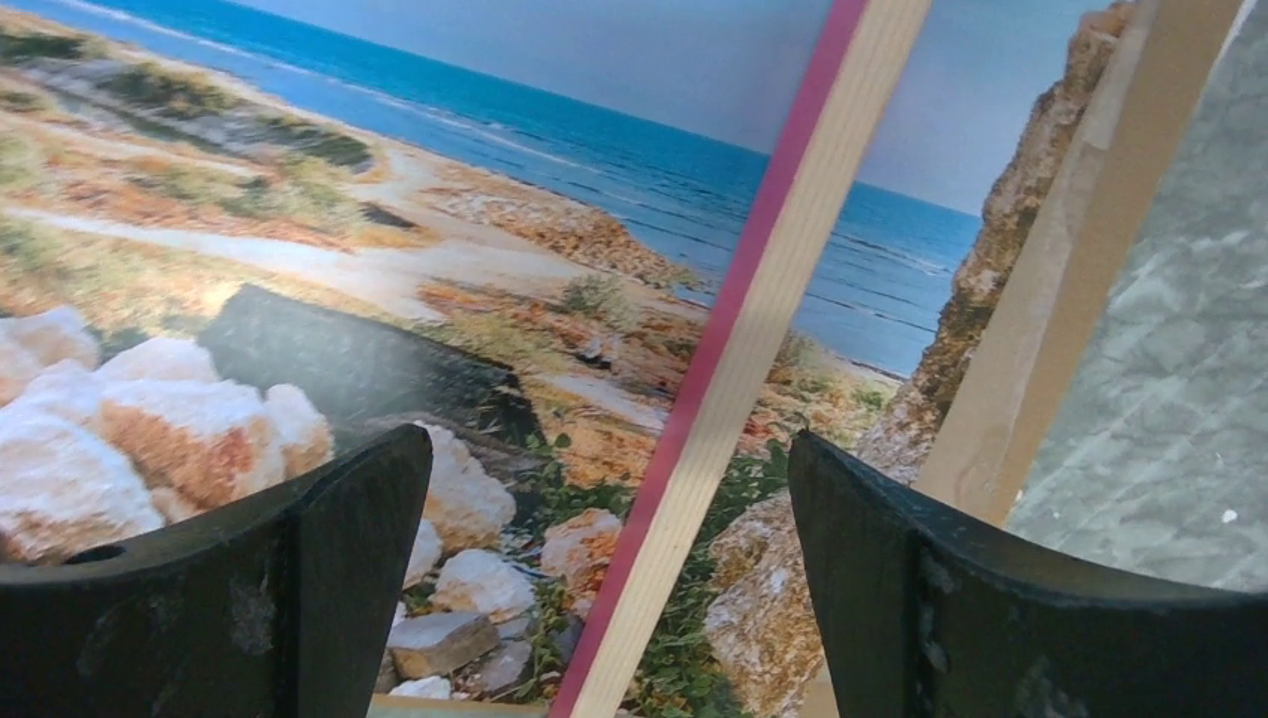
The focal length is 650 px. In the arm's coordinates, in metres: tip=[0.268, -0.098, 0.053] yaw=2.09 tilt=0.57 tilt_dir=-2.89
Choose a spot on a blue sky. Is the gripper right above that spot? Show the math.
Blue sky: at (693, 63)
Spot straight below the gripper: (588, 376)
Gap right in the image ≈ 0.027 m
Gap up in the image ≈ 0.083 m
Image right, in the arm's axes = (cos(yaw), sin(yaw)) = (cos(2.09), sin(2.09)) = (-0.496, 0.868)
Image up, in the arm's axes = (-sin(yaw), cos(yaw)) = (-0.868, -0.496)
Move = gap right · image right + gap up · image up = 0.027 · (-0.496, 0.868) + 0.083 · (-0.868, -0.496) = (-0.085, -0.018) m
New position = tip + move = (0.268, -0.098) + (-0.085, -0.018) = (0.183, -0.116) m
Length of the move = √((-0.085)² + (-0.018)²) = 0.087 m
Lined up (within 0.02 m)? 0.087 ≥ 0.02, so no
